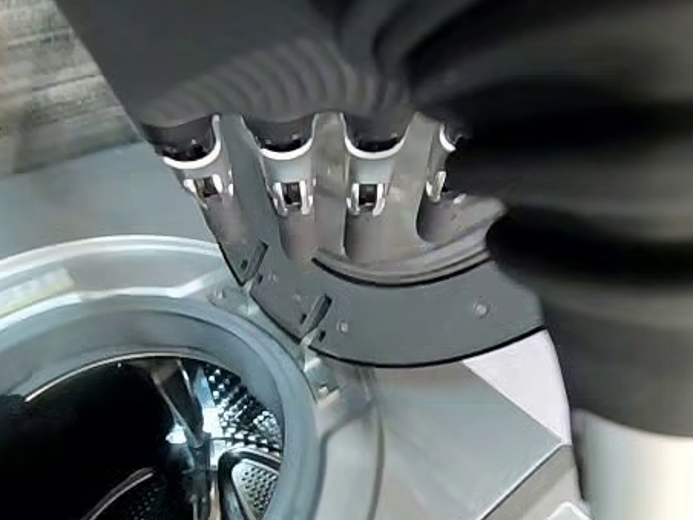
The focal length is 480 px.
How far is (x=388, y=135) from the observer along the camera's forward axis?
147 mm

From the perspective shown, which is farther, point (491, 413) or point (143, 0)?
point (491, 413)

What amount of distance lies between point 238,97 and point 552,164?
54 mm

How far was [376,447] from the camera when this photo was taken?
34.0 cm

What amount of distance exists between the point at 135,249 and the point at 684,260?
18.96 inches

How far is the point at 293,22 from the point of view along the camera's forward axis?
7.1 cm

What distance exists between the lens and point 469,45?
0.060 metres

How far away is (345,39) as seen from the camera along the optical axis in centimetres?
7.2

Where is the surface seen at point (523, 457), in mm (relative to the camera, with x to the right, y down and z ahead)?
(130, 145, 338)

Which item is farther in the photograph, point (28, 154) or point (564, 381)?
point (28, 154)

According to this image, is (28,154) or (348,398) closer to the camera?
(348,398)

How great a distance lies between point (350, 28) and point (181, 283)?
1.376 ft

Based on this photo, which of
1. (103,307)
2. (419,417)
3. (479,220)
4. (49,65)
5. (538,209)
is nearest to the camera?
(538,209)

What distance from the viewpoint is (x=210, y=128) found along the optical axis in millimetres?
120

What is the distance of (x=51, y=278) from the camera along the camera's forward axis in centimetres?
43.9

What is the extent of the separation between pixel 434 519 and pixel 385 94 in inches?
11.98

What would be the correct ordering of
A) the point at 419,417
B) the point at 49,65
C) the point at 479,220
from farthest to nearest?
the point at 49,65 > the point at 419,417 > the point at 479,220

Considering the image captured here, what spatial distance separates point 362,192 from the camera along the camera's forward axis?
0.173 meters

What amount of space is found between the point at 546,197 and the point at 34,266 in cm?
49.4

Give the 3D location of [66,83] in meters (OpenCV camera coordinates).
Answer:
(-0.290, -0.180, 0.523)

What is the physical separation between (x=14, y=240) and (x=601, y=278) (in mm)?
528

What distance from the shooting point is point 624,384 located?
2.33 inches

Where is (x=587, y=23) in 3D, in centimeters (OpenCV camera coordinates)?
(2.3, -2.2, 5.0)
